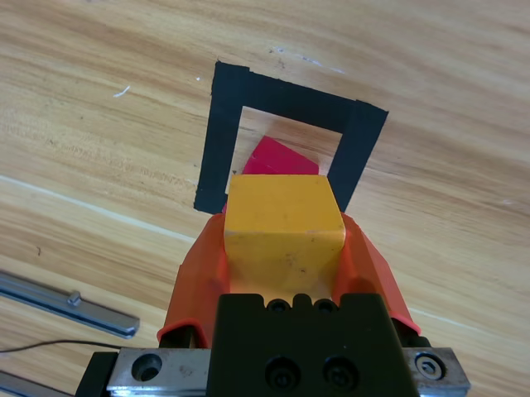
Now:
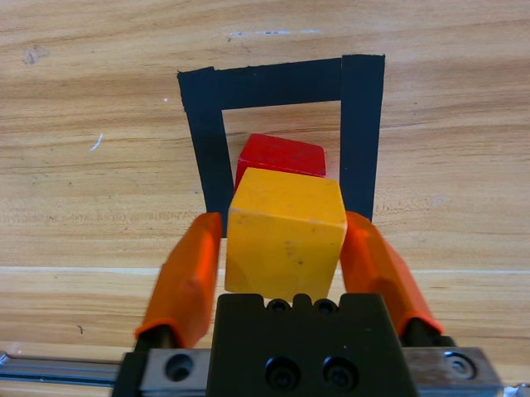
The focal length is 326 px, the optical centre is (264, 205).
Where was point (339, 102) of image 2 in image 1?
[340, 134]
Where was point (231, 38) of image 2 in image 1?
[273, 51]
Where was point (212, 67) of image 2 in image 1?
[248, 68]
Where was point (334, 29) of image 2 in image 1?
[357, 76]
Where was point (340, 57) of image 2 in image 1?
[354, 100]
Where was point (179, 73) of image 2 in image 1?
[218, 61]
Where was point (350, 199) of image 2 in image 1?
hidden
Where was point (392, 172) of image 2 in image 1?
[362, 205]
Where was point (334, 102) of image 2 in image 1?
[337, 134]
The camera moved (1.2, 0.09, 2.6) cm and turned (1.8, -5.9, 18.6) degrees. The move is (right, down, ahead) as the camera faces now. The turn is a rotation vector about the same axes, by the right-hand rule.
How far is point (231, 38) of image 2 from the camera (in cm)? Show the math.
Match in image 1: (273, 51)
Lens distortion: small
Without the rotation = (273, 51) rotated by (-1.8, 5.9, -18.6) degrees = (258, 63)
Shift in x = 258 - 231 = 27 px
Pixels from centre = 258 - 264 = -6 px
Depth = (focal length * move right - pixels from centre * move ahead) / shift = (326 * 1.2 - (-6) * 2.6) / 27 = (391.2 - (-15.6)) / 27 = 406.8 / 27 = 15.1 cm
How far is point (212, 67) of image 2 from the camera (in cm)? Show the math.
Match in image 1: (248, 68)
Lens distortion: small
Without the rotation = (248, 68) rotated by (-1.8, 5.9, -18.6) degrees = (241, 87)
Shift in x = 241 - 212 = 29 px
Pixels from centre = 241 - 264 = -23 px
Depth = (focal length * move right - pixels from centre * move ahead) / shift = (326 * 1.2 - (-23) * 2.6) / 29 = (391.2 - (-59.8)) / 29 = 451 / 29 = 15.6 cm
